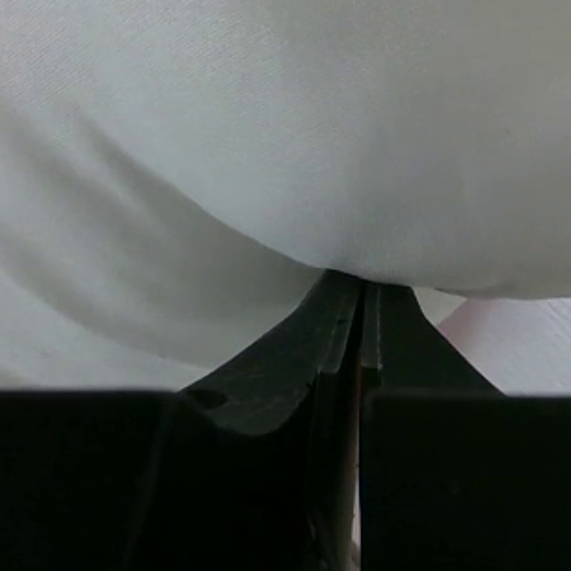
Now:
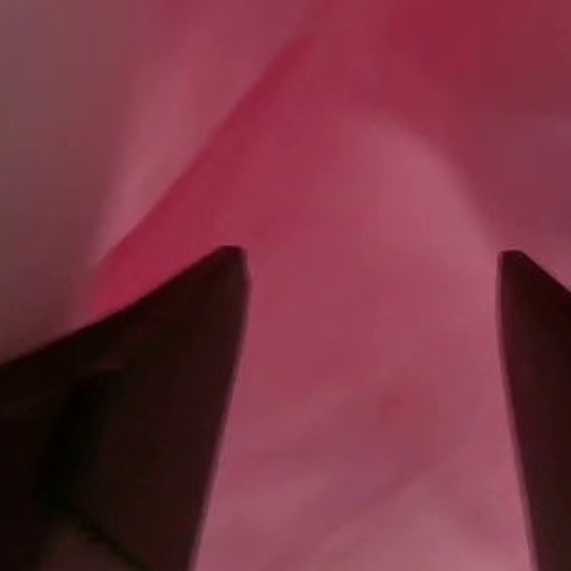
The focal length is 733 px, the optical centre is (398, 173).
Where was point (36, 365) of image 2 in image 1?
on the gripper
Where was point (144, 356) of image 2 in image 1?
on the gripper
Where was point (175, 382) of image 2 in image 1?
on the gripper
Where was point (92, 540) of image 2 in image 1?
on the gripper
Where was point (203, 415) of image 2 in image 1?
on the gripper
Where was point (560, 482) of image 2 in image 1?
on the gripper
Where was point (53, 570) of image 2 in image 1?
on the gripper
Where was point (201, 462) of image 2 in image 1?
on the gripper
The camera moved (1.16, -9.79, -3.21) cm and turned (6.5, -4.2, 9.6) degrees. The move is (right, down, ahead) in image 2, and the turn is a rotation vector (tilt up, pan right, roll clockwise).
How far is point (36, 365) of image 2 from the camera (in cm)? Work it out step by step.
In image 1: it moves with the camera, so can't triangulate
Estimated depth ≈ 8.6 cm
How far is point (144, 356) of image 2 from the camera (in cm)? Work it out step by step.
In image 1: it moves with the camera, so can't triangulate
Estimated depth ≈ 9.1 cm
